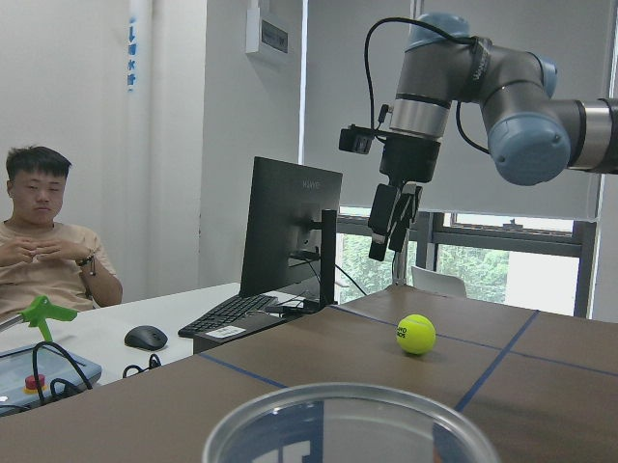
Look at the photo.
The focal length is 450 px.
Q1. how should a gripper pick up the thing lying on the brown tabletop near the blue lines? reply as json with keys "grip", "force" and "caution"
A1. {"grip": "close the fingers on opposite sides around its middle", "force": "light to moderate", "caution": "it can roll away if nudged"}

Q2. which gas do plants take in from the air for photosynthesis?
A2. carbon dioxide

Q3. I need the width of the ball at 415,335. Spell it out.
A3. seven centimetres

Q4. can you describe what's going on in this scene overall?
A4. it's an indoor workspace with a robot arm reaching over a brown table marked with blue lines, where a yellow-green tennis ball sits. a person in a light-coloured t-shirt is sitting on the left by a white desk with a monitor, keyboard and mouse. there are windows with pulled-down blinds in the back.

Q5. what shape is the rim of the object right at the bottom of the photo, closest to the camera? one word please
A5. round

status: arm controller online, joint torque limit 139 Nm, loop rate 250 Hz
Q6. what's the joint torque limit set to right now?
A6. 139 Nm

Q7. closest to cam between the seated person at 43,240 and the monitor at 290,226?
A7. the monitor

